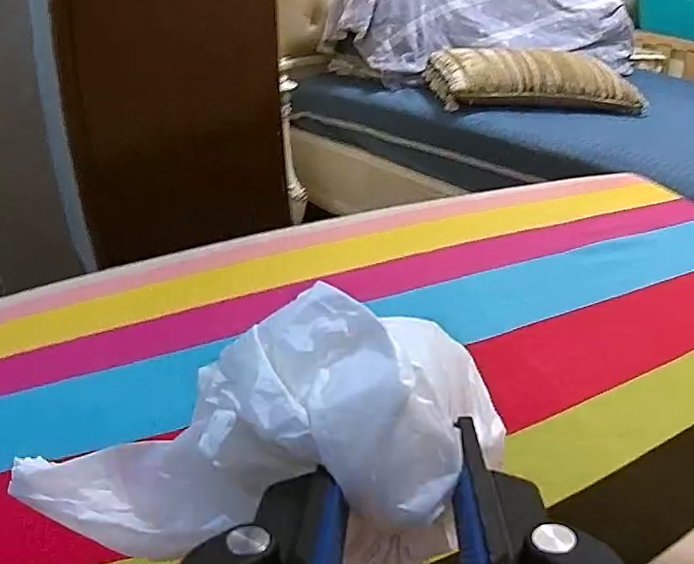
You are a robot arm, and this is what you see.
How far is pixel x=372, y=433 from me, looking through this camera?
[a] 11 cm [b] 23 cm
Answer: a
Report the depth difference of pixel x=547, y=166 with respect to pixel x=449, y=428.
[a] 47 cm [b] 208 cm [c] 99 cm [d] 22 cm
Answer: c
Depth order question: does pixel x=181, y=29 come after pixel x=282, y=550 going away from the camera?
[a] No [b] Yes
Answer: b
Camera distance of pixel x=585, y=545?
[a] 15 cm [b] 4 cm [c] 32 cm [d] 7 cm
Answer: d
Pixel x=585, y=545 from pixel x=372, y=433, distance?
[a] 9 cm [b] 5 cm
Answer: b
